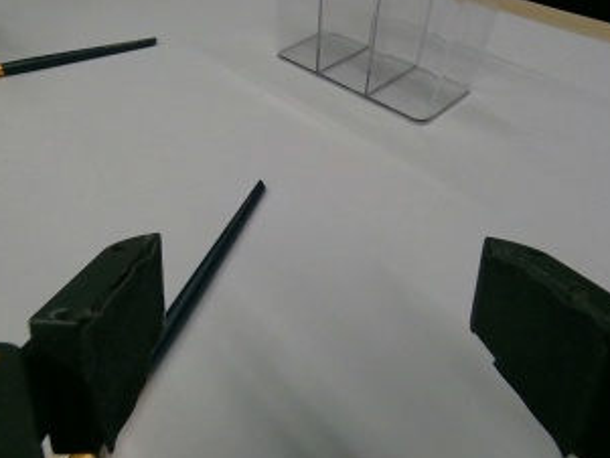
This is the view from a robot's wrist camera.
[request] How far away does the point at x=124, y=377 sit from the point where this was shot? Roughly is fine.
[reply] 3 inches
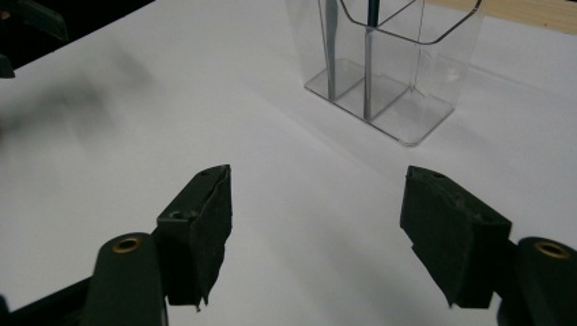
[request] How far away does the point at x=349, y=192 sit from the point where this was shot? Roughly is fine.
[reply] 8 inches
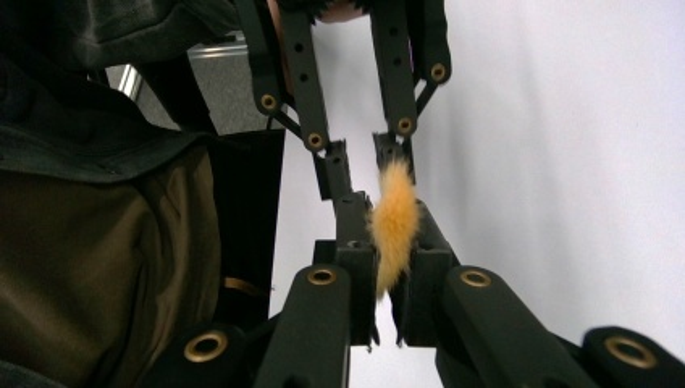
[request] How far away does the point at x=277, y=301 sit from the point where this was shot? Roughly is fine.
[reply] 10 inches
